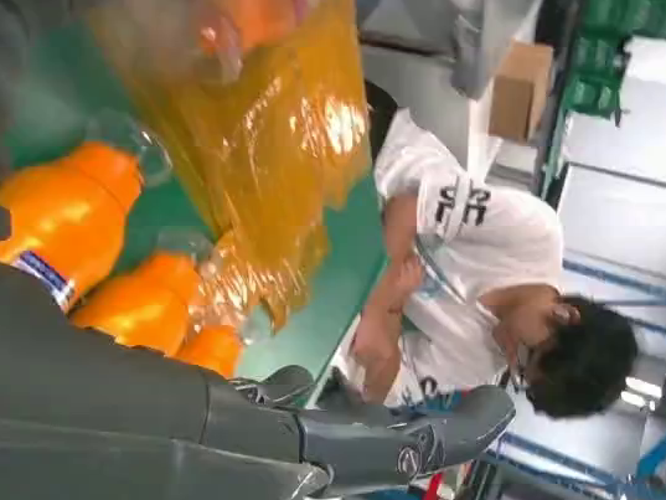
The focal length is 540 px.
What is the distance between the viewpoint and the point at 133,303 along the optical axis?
1.365ft

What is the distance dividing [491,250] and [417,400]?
40.0 centimetres

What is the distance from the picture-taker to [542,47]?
1.563 metres

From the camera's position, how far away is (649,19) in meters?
2.832

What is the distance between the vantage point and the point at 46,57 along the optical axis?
34.8 cm

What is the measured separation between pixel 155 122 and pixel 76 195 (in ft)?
0.407

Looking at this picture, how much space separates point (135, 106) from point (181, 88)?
0.050 meters

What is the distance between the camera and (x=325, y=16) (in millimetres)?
611

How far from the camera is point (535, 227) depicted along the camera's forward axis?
1.062 metres

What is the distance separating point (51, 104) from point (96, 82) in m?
0.037

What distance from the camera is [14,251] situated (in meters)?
0.311

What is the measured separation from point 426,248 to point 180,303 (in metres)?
0.780

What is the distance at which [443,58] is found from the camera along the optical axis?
129.0 cm

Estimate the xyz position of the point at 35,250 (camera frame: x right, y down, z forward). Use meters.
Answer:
(-0.168, 0.000, 0.318)

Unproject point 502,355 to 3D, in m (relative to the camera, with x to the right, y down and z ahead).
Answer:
(0.374, 0.232, 1.142)

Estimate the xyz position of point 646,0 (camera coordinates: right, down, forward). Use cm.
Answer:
(169.7, -135.1, 278.7)

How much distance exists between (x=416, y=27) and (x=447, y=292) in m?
0.694

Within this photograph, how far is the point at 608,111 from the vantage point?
3351 mm
